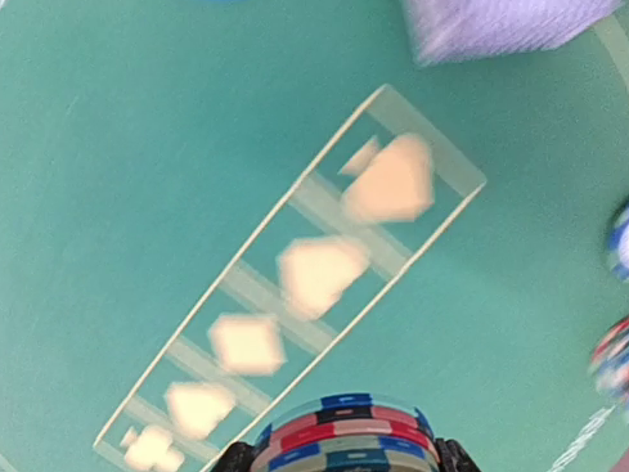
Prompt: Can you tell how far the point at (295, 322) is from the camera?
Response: Approx. 17.6 centimeters

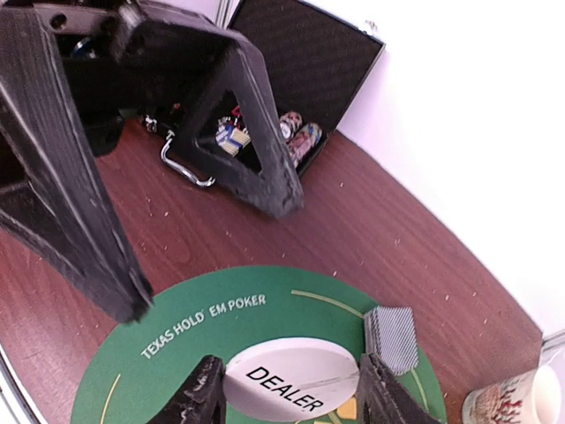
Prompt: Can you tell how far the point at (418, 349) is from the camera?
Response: Approx. 38.3 centimeters

